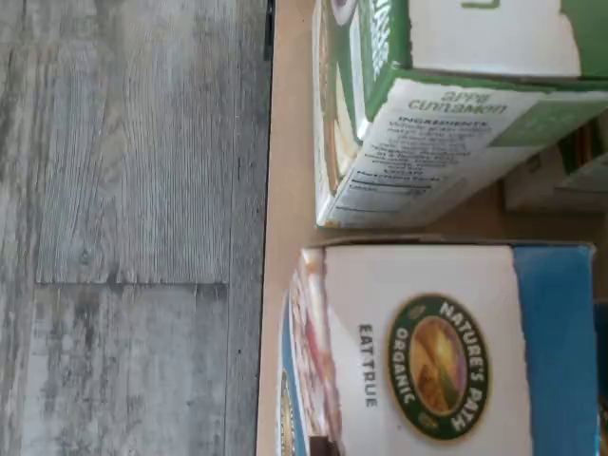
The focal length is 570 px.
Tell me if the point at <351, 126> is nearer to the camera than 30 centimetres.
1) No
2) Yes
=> 2) Yes
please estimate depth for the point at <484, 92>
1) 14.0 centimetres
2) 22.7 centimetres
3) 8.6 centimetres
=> 1) 14.0 centimetres
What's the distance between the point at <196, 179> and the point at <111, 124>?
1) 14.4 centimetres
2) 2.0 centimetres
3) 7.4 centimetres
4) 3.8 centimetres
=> 3) 7.4 centimetres
